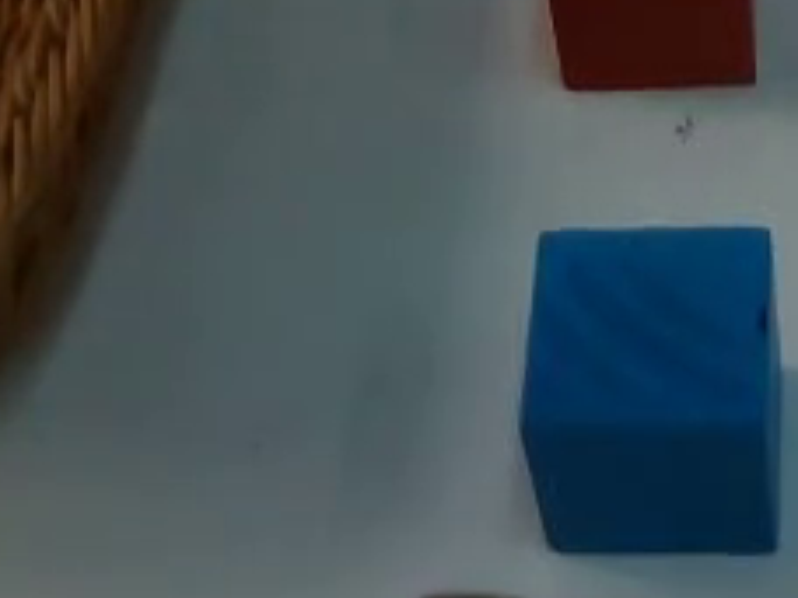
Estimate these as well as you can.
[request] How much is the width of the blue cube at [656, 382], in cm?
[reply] 5.0 centimeters
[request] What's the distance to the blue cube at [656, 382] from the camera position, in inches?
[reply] 16.5 inches
